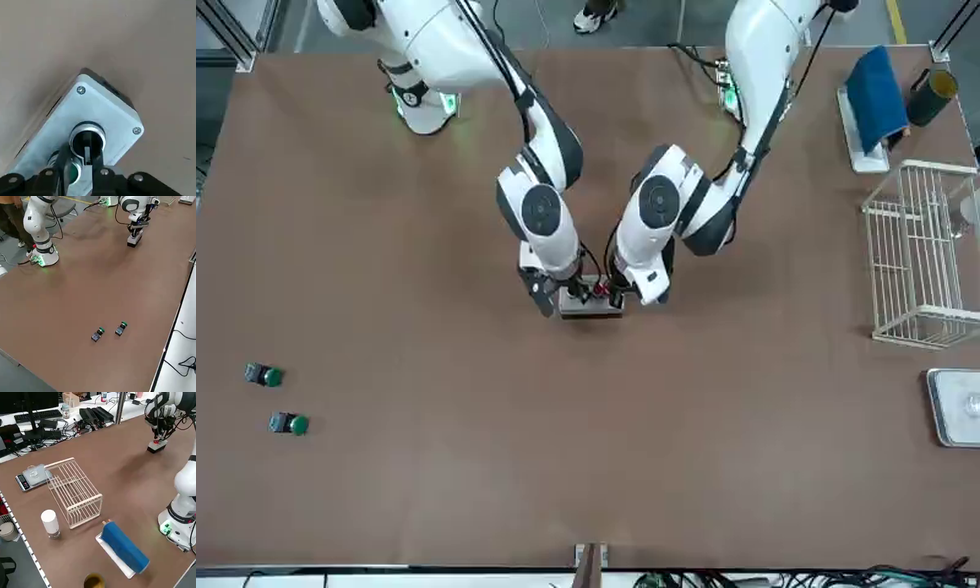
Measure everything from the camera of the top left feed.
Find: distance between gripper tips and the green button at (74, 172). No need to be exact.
approx. 2 centimeters
